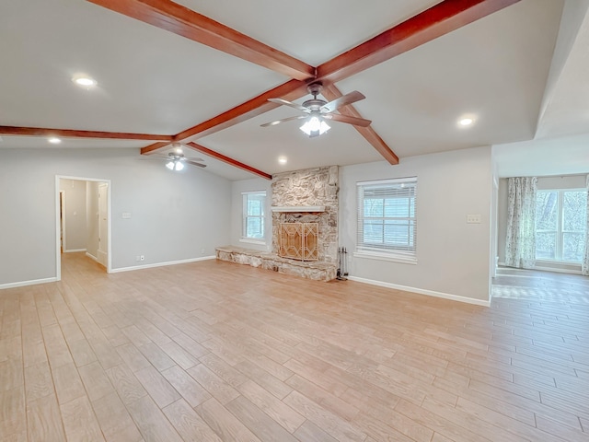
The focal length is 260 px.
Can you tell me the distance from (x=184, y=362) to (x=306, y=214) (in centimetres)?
428

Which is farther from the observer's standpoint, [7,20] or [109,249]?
[109,249]

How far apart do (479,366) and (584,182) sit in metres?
6.69

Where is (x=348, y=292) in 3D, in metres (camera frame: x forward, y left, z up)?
(4.68, -0.97, -1.28)

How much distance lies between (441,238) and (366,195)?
168 cm

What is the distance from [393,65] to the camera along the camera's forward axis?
2.52 metres

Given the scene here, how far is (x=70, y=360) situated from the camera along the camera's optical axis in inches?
99.4

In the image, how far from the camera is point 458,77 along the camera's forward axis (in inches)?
102

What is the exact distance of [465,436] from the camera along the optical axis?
1668 mm

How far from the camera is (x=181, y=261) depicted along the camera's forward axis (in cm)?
726

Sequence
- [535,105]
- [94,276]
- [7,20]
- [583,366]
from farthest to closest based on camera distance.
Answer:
[94,276] → [535,105] → [583,366] → [7,20]

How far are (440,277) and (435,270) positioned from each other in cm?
14

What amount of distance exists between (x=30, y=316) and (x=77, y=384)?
2.27 metres

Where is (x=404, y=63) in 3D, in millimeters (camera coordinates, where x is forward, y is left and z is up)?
(2479, -1047, 1494)

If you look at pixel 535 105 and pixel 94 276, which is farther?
pixel 94 276

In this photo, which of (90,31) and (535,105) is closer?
(90,31)

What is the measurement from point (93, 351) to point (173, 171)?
5272 mm

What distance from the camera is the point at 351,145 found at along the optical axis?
4641 mm

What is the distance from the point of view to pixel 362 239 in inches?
218

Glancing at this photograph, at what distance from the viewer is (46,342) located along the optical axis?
2.87 m

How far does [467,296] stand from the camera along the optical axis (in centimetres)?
419

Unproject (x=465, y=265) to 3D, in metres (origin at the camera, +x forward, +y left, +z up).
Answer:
(4.21, -2.76, -0.72)

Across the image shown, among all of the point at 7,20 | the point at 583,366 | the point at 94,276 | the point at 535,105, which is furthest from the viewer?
the point at 94,276
